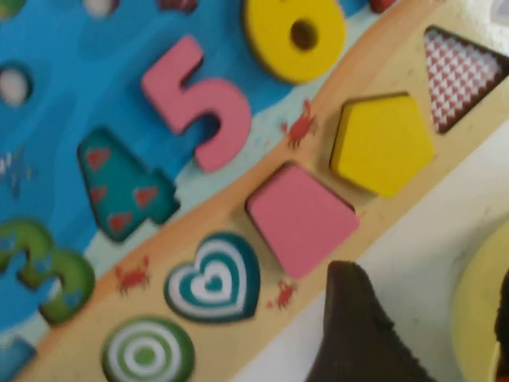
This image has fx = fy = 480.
<question>7 cm of clearance, enough for the yellow pentagon? Reply YES or NO.</question>
<answer>YES.</answer>
<question>If you stretched a string from the board at (96,56) straight to the yellow pentagon at (382,143), how long would it be?</question>
<answer>~10.0 cm.</answer>
<question>Checking: how far is the yellow pentagon from my camera right now?</question>
<answer>~16.9 cm.</answer>
<question>Tell me the distance from the viewpoint to the yellow bowl.</question>
<answer>~16.9 cm.</answer>
